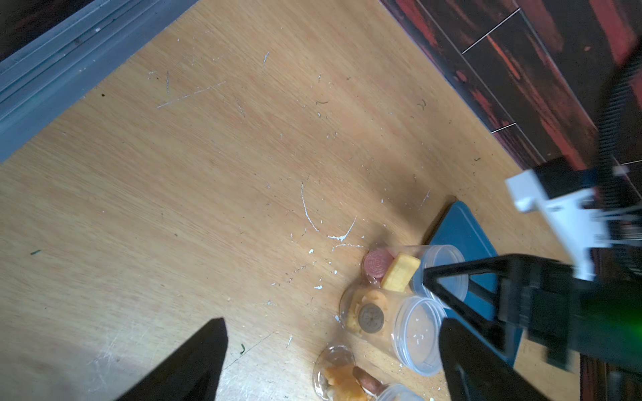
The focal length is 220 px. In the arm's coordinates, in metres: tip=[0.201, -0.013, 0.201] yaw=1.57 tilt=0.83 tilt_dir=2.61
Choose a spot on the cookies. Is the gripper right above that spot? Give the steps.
Cookies: pixel (402, 273)
Where the gripper would land: (247, 284)
Error right in the image ≈ 0.175 m
Error up in the image ≈ 0.010 m
Image right, in the arm's axes = (cos(yaw), sin(yaw)) = (cos(1.57), sin(1.57)) = (0.001, 1.000)
Image up, in the arm's axes = (-sin(yaw), cos(yaw)) = (-1.000, 0.001)
Move = error right × image right + error up × image up = 0.175 × (0.001, 1.000) + 0.010 × (-1.000, 0.001) = (-0.010, 0.175) m
New position = tip + move = (0.201, -0.013) + (-0.010, 0.175) = (0.191, 0.162) m
Distance to move = √((-0.010)² + 0.175²) = 0.175 m
Lined up (within 0.02 m)? 0.175 ≥ 0.02, so no
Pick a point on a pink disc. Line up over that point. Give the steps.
Pink disc: pixel (378, 263)
Where the gripper would land: (247, 284)
Error right in the image ≈ 0.170 m
Error up in the image ≈ 0.020 m
Image right, in the arm's axes = (cos(yaw), sin(yaw)) = (cos(1.57), sin(1.57)) = (0.001, 1.000)
Image up, in the arm's axes = (-sin(yaw), cos(yaw)) = (-1.000, 0.001)
Move = error right × image right + error up × image up = 0.170 × (0.001, 1.000) + 0.020 × (-1.000, 0.001) = (-0.020, 0.170) m
New position = tip + move = (0.201, -0.013) + (-0.020, 0.170) = (0.181, 0.157) m
Distance to move = √((-0.020)² + 0.170²) = 0.171 m
Already lined up (within 0.02 m)? 0.171 ≥ 0.02, so no
